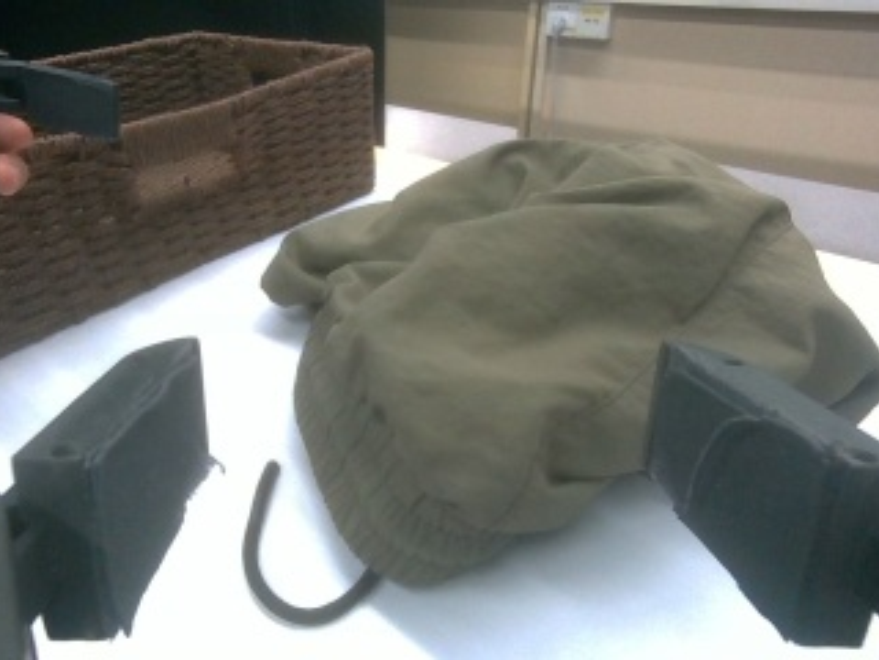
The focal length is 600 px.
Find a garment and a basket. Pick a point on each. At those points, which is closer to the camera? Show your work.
Garment: at (556, 317), depth ≈ 19.8 cm
Basket: at (130, 177), depth ≈ 38.8 cm
Depths: 19.8 < 38.8
Closer to the camera: garment
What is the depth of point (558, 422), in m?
0.19
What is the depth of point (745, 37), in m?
1.24
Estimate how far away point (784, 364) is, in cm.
19.9
